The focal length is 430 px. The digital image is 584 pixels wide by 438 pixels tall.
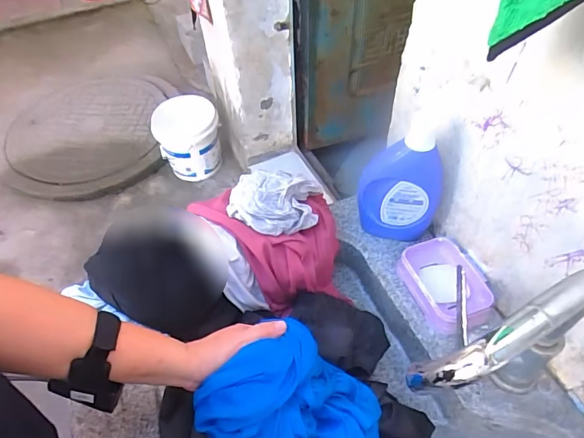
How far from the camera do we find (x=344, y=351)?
0.494 meters

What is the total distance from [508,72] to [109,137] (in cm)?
221.9

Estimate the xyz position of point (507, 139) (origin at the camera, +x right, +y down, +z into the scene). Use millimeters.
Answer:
(231, -84, 479)

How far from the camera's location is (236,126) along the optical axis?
1.810 metres

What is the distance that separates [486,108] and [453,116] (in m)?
0.067

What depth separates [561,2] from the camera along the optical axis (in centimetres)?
30.7

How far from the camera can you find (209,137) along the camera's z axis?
74.50 inches

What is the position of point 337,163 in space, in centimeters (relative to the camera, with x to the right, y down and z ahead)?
(19.2, -23.3, 187.9)

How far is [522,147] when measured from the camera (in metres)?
0.464

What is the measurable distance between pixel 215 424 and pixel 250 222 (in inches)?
10.30

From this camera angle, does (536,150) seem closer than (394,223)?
Yes

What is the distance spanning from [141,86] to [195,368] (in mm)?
2500

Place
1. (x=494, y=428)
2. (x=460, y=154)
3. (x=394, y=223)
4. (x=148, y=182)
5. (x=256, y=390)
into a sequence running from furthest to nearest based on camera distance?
(x=148, y=182), (x=394, y=223), (x=460, y=154), (x=494, y=428), (x=256, y=390)

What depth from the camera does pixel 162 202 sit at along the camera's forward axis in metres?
1.896

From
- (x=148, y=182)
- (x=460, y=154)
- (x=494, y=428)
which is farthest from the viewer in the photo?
(x=148, y=182)

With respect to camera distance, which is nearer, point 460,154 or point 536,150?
point 536,150

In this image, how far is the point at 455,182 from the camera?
1.920ft

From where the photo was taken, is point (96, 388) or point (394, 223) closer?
point (96, 388)

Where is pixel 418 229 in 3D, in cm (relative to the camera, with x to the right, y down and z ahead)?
(18.7, 1.7, 65.0)

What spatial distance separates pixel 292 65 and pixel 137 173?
873 millimetres

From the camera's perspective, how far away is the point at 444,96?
1.825 feet

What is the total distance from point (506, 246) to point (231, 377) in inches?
13.93

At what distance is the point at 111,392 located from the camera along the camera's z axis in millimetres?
431
